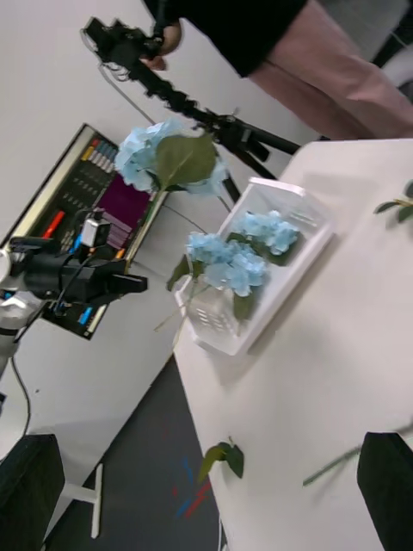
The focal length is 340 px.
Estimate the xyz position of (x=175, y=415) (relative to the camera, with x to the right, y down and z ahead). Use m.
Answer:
(-0.182, 0.968, 2.353)

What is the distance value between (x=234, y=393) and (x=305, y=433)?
0.208m

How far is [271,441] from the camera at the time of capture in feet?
1.817

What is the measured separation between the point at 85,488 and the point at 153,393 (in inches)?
38.07

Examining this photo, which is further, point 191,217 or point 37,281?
point 191,217

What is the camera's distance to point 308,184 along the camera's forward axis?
33.17 inches

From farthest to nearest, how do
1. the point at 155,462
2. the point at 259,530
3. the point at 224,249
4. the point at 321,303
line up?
the point at 155,462 → the point at 224,249 → the point at 321,303 → the point at 259,530

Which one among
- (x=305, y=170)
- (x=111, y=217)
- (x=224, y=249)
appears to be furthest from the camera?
(x=111, y=217)

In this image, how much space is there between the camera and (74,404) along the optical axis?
275.2 cm

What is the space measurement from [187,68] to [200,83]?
12.2 centimetres

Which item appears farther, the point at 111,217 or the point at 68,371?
the point at 68,371

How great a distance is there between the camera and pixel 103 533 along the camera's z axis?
7.893 feet

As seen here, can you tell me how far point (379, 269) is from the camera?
0.537m

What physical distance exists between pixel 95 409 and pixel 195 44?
2.817 m

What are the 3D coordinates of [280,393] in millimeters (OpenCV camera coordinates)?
(137, 204, 585)

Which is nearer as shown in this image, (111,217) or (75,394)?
(111,217)

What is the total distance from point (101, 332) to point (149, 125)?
1522 millimetres

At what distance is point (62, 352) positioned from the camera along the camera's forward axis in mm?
2549

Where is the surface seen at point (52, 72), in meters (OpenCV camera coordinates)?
(-0.864, -1.175, 1.926)

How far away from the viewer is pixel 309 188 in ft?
2.723

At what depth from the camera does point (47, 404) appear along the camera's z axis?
268.1 cm

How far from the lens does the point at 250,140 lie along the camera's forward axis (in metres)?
1.062

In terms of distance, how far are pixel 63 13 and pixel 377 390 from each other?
2.355m
